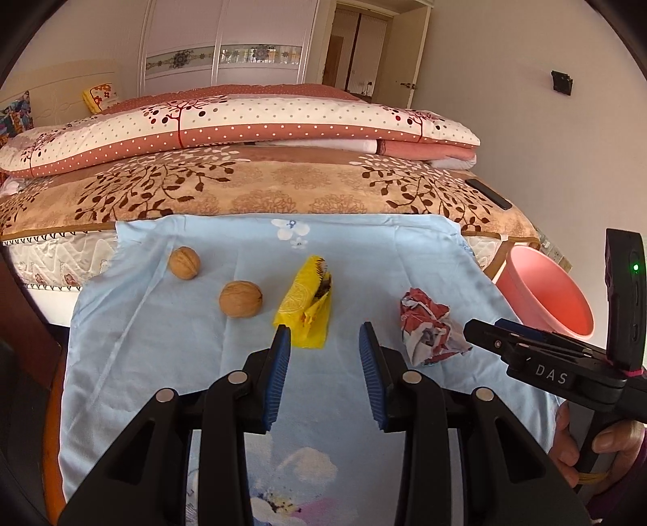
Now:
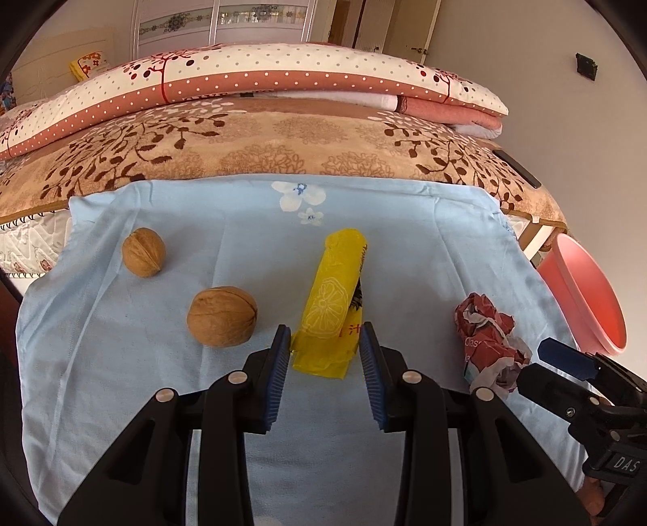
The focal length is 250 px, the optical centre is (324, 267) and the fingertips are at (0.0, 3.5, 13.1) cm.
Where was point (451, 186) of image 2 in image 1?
[412, 216]
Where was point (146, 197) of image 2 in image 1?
[181, 226]
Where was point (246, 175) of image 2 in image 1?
[252, 214]
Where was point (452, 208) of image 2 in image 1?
[409, 233]
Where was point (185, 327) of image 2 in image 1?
[215, 309]
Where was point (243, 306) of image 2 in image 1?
[256, 291]
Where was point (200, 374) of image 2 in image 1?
[224, 337]
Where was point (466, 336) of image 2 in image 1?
[403, 315]
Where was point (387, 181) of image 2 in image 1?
[357, 216]
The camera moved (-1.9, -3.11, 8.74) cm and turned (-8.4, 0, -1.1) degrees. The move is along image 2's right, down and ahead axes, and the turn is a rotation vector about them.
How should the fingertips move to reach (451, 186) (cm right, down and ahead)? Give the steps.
In image 1: (412, 216)
Lens distortion: too large to triangulate
Estimated depth: about 28.4 cm
Right of the camera: about 16.7 cm
Down from the camera: about -10.6 cm
From the fingertips = (right, down, depth) - fingertips = (16.7, -10.6, 28.4) - (0.0, 3.5, 13.1) = (16.7, -14.1, 15.3) cm
If I closed now, would that point be between the fingertips? no
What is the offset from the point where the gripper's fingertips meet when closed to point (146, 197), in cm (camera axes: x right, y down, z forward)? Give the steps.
In image 1: (181, 226)
Lens distortion: too large to triangulate
Estimated depth: about 17.2 cm
Right of the camera: about -15.7 cm
Down from the camera: about -6.1 cm
From the fingertips = (right, down, depth) - fingertips = (-15.7, -6.1, 17.2) - (0.0, 3.5, 13.1) = (-15.7, -9.6, 4.1) cm
If I closed now, would that point be between the fingertips? no
